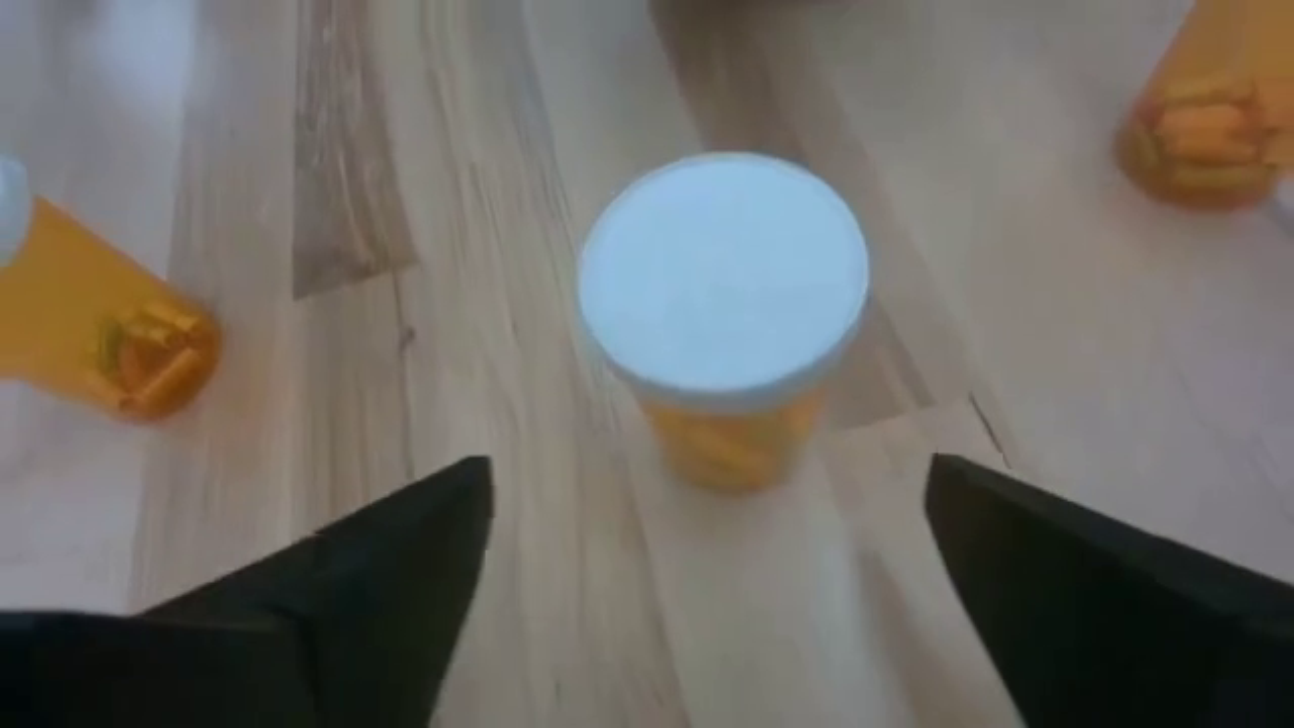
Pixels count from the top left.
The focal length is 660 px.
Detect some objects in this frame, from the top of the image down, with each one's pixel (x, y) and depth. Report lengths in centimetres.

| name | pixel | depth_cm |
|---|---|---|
| orange pill bottle | [1212, 126] | 15.3 |
| orange pill bottle | [724, 290] | 10.3 |
| orange pill bottle | [81, 320] | 15.7 |

